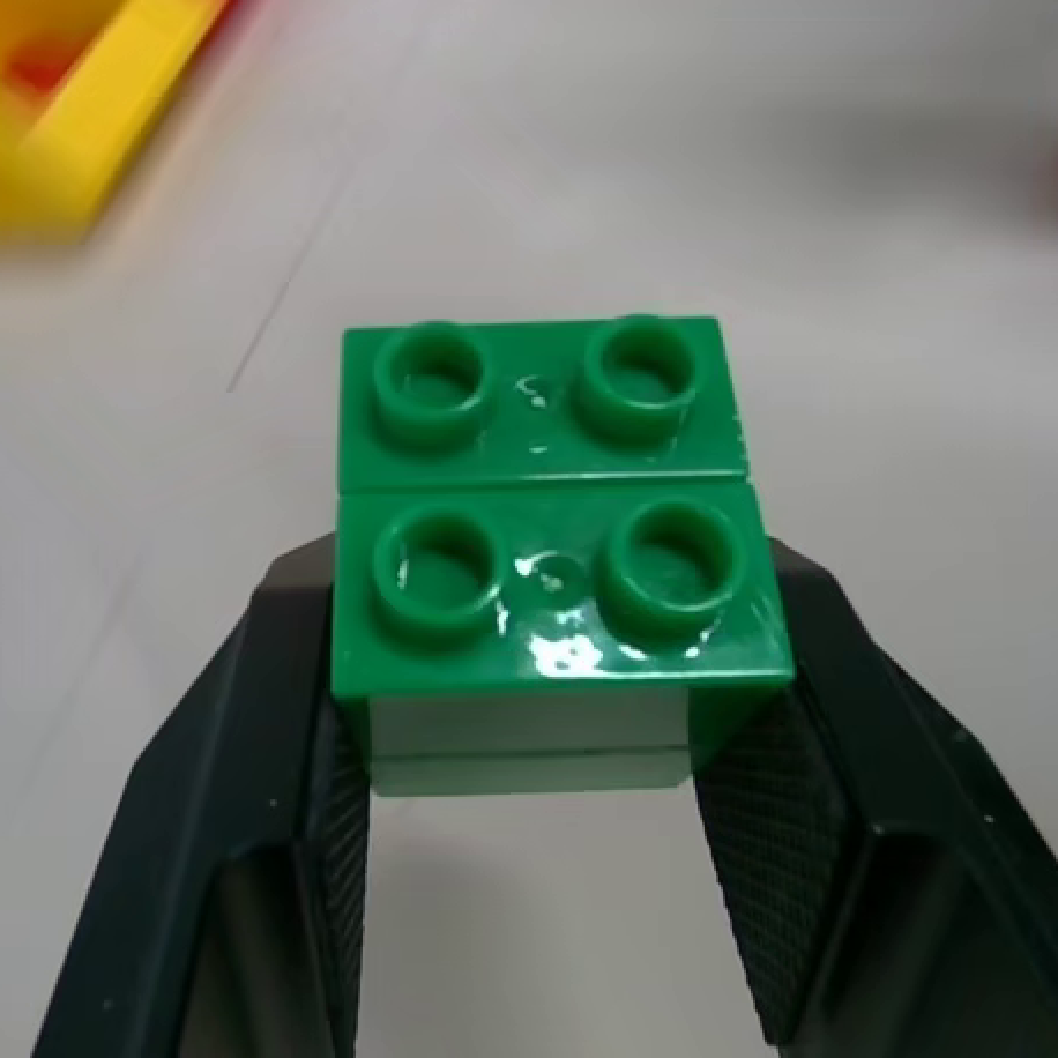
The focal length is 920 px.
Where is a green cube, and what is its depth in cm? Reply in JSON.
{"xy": [557, 601], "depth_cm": 6.9}
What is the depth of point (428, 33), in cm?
37.0
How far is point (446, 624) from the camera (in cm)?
6.5
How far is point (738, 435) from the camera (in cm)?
7.6
